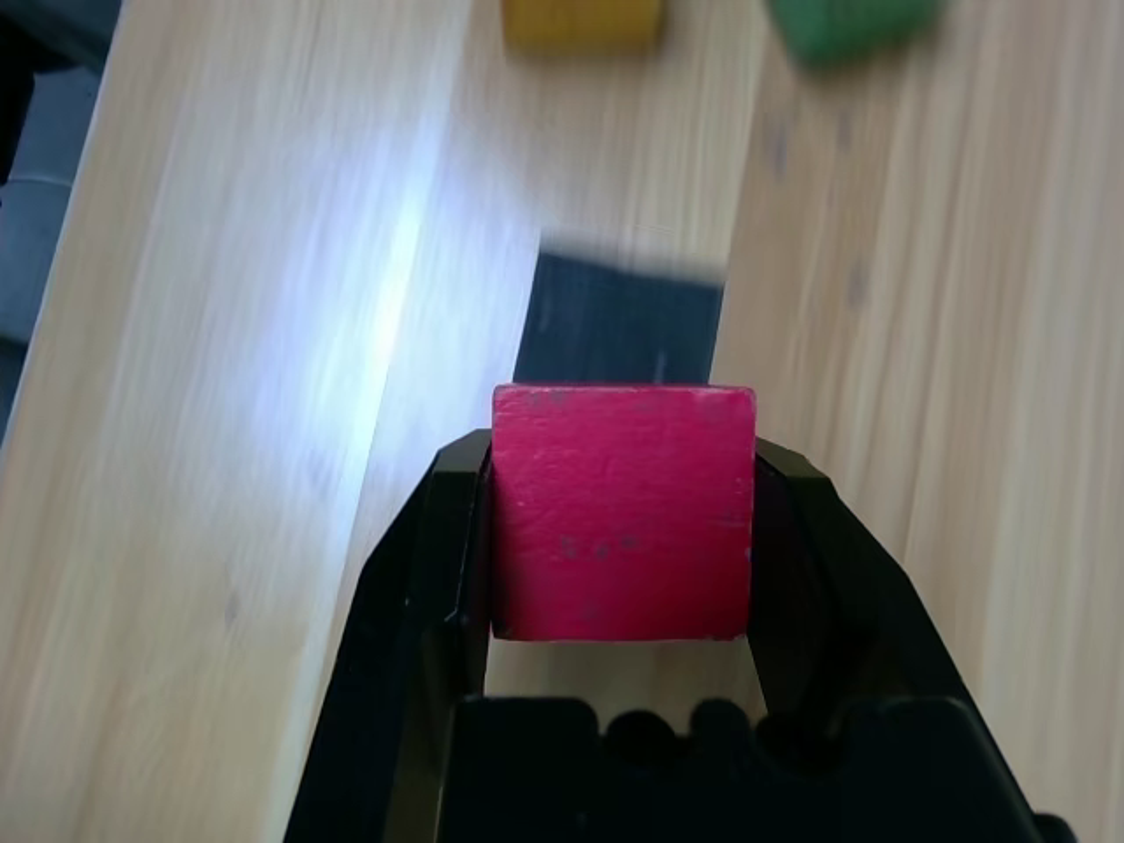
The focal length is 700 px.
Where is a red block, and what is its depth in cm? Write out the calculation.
Location: (624, 510)
Edges: (623, 387), (623, 640)
Apparent span = 640 − 387 = 253 px
Actual span ≈ 3.9 cm
Depth = focal length × actual span ÷ apparent span = 700 × 3.9 ÷ 253 = 10.8 cm
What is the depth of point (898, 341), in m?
0.17
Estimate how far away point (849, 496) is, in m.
0.17
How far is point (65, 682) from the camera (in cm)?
16.3
